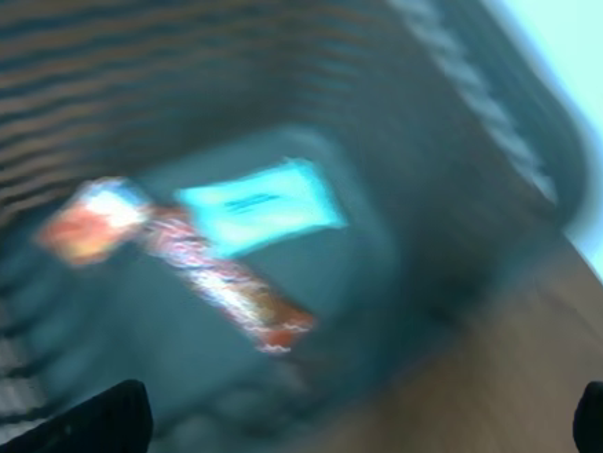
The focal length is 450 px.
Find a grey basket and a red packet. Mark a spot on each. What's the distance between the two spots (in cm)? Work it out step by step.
Grey basket: pixel (79, 90), depth ~ 31.4 cm
Red packet: pixel (271, 321), depth ~ 43.5 cm
Difference in the image plane ~ 21.6 cm
Depth difference = 43.5 - 31.4 = 12.1 cm
Distance = sqrt(difference in the image plane**2 + depth difference**2) = sqrt(21.6**2 + 12.1**2) = 24.8 cm
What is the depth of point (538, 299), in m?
0.588
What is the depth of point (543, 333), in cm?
57.1
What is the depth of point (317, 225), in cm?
48.4
